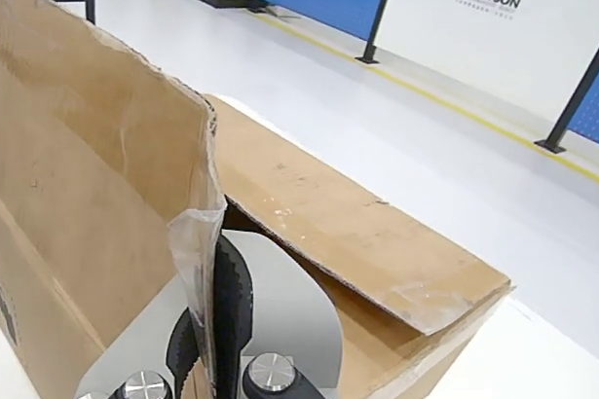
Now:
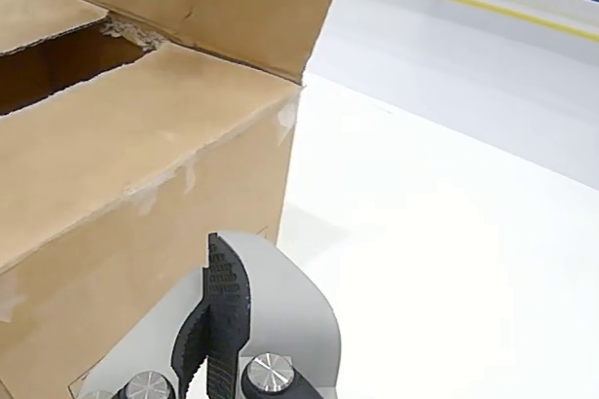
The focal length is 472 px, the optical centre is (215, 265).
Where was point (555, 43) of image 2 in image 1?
out of view
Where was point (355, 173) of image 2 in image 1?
[481, 388]
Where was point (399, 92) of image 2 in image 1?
[490, 243]
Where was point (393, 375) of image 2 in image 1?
out of view
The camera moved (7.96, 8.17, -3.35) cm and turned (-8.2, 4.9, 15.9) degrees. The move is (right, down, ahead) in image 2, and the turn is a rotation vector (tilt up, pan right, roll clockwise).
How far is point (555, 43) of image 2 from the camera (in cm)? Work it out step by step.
Match in image 1: out of view, so can't triangulate
Estimated depth ≈ 207.6 cm
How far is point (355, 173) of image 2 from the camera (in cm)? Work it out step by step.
Match in image 1: (481, 388)
Lens distortion: too large to triangulate
Estimated depth ≈ 48.9 cm
